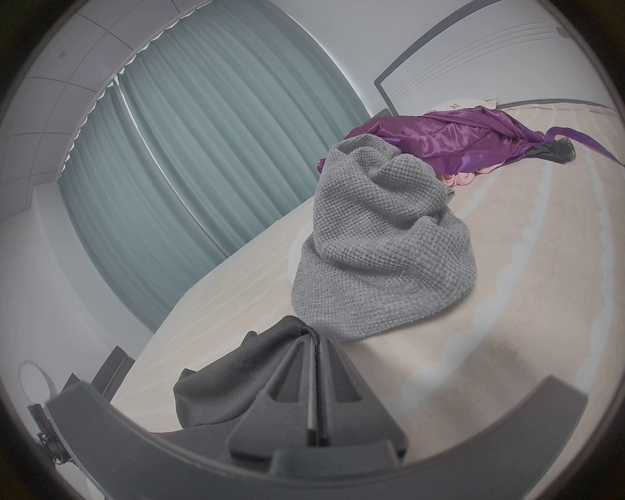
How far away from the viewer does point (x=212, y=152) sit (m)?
1.099 meters.
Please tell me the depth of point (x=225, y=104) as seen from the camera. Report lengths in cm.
97.3 centimeters.
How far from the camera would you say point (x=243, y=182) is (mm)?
1227 millimeters.
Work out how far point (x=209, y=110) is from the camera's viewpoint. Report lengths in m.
0.963 meters.
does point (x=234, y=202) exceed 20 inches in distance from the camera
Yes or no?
Yes.
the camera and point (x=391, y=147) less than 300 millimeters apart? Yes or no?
Yes.
